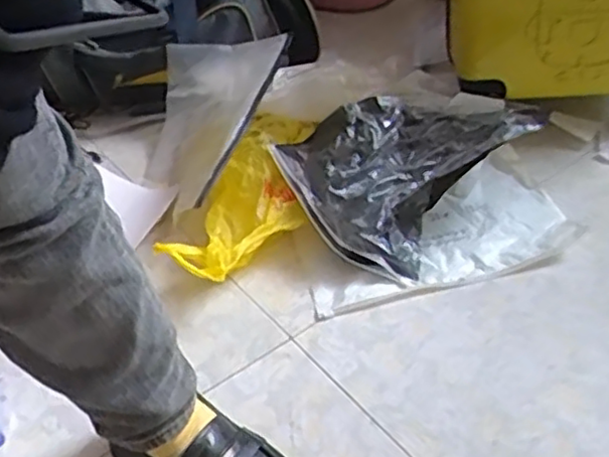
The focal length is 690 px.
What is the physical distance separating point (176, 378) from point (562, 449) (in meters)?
0.390

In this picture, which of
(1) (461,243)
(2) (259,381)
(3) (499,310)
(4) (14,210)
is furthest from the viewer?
(1) (461,243)

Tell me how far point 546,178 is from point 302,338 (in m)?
0.500

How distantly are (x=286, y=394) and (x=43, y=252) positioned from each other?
391mm

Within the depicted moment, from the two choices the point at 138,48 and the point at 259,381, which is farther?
the point at 138,48

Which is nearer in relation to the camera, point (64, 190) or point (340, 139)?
point (64, 190)

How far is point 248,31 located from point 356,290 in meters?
0.527

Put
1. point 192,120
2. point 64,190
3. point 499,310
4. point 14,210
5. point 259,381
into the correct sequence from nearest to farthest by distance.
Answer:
1. point 14,210
2. point 64,190
3. point 259,381
4. point 499,310
5. point 192,120

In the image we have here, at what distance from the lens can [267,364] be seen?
0.776m

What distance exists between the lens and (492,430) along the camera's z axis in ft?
2.313

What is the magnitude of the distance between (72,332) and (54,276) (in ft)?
0.233

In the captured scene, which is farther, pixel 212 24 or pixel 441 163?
pixel 212 24

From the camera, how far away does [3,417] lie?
0.721 metres

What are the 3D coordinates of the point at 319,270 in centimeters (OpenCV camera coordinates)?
(1.9, 5.3, 88.8)

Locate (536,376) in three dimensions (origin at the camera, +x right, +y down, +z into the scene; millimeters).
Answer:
(252, 162, 749)

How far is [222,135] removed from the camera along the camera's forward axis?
0.965 meters

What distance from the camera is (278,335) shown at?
813 millimetres

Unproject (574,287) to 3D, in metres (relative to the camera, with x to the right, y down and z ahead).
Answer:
(0.342, 0.075, 0.871)

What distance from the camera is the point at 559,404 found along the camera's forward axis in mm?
726

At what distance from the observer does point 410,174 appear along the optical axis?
0.902 metres

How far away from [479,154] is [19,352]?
2.000 feet

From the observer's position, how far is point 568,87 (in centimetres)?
119.6

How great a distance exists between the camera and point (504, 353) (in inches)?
30.65
